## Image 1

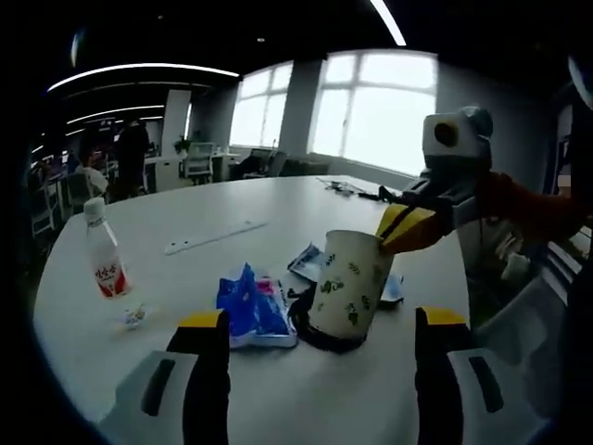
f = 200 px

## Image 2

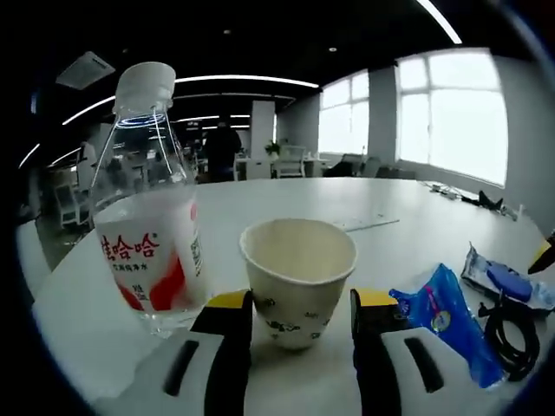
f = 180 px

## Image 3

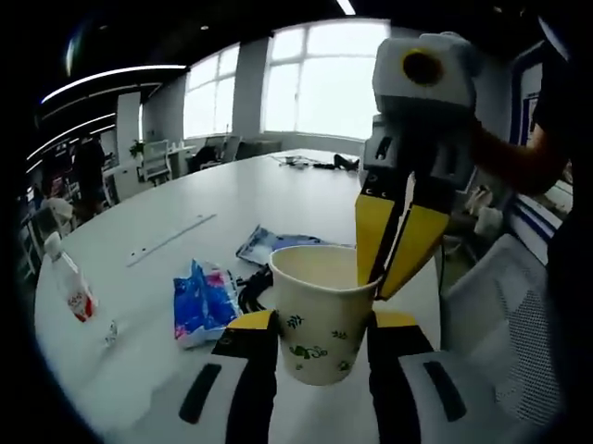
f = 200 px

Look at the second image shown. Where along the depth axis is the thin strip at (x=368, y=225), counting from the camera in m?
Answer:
0.339
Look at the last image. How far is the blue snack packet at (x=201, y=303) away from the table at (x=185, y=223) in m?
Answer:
0.330
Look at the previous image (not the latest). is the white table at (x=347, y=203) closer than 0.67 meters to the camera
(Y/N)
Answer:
Y
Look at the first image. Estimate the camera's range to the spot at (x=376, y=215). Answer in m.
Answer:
0.816
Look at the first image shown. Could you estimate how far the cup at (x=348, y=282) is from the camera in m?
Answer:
0.137
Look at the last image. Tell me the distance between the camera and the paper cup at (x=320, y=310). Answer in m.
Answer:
0.080
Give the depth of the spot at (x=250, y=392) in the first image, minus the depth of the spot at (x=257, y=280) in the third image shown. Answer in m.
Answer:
-0.135
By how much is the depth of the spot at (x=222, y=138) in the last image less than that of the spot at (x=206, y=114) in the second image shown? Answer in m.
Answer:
2.442
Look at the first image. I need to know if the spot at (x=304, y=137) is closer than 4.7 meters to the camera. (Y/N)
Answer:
Y
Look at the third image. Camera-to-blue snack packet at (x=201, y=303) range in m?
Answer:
0.213
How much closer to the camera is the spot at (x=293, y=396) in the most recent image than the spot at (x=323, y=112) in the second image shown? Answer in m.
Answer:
3.883
